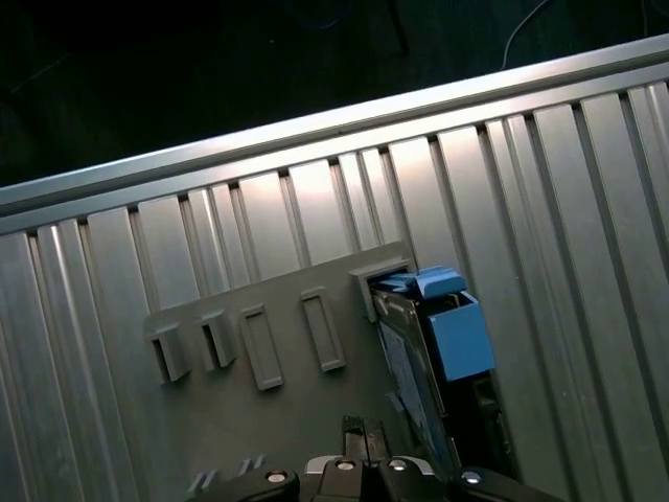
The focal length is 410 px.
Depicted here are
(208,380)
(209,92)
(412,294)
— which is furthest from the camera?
(209,92)

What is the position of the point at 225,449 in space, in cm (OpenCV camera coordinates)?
(-8.1, 14.3, 30.4)

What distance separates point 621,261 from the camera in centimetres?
32.0

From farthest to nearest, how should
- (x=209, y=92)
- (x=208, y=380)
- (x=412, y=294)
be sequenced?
(x=209, y=92), (x=208, y=380), (x=412, y=294)

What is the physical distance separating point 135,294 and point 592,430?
0.366 meters

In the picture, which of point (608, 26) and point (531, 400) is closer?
point (531, 400)

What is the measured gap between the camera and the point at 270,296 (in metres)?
0.307

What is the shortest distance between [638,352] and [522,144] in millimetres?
187

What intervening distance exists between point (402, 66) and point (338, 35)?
0.198 meters

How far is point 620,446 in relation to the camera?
316 mm

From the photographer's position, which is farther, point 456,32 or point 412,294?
point 456,32

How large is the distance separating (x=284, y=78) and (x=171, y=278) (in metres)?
0.953

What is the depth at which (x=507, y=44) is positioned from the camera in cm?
113.7

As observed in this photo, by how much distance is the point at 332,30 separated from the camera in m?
1.131

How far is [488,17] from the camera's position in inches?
44.84

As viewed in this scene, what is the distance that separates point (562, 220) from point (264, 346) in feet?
0.815

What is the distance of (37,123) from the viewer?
1.114 metres

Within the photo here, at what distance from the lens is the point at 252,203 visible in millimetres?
315

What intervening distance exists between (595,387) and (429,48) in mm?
1058

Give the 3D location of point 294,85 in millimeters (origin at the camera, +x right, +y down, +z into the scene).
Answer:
(-111, -465, 1123)

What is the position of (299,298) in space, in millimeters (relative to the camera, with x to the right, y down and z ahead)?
(-26, 32, 307)

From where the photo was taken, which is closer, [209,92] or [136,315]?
[136,315]

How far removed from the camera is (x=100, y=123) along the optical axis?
1116 mm
